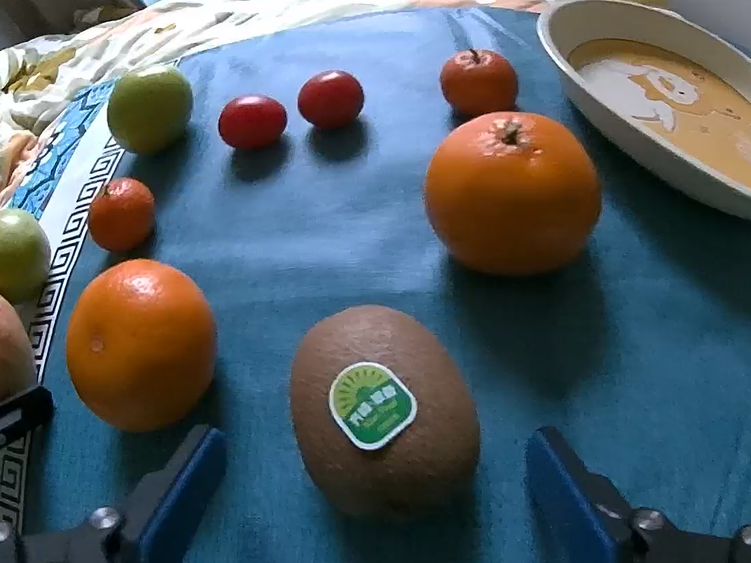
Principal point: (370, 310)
Question: What are the camera-frame x, y, z coordinates of the kiwi, in cm? The axes are x right, y down, z forward.
Answer: 1.3, 3.3, 9.4

